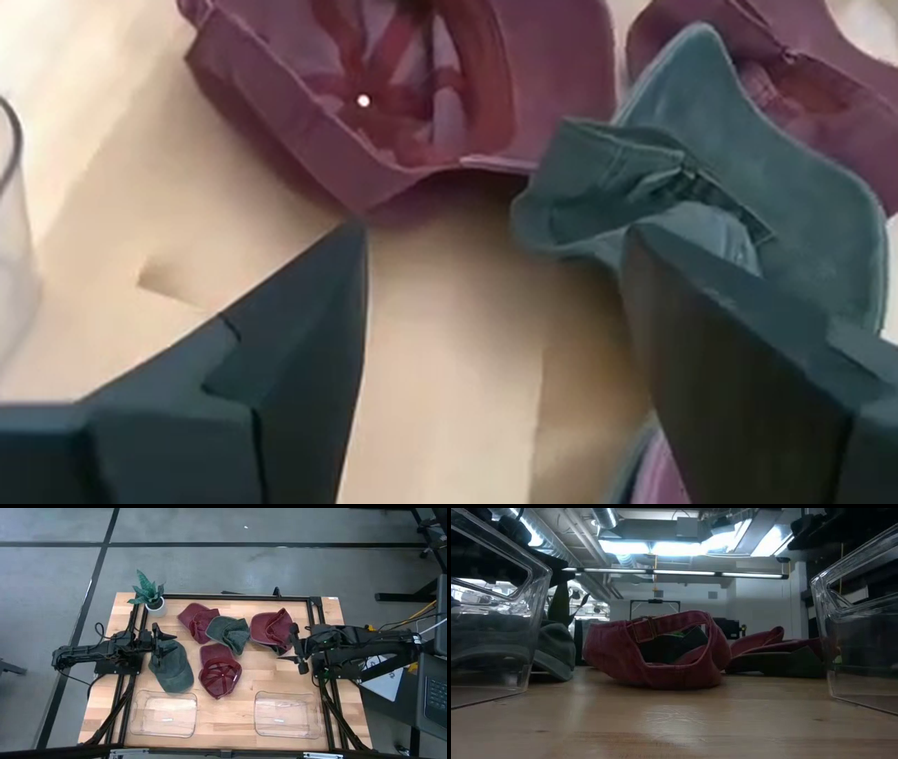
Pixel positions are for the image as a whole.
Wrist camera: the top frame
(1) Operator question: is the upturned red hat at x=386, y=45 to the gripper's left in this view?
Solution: Yes
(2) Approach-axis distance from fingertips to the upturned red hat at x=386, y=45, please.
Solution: Around 31.7 centimetres
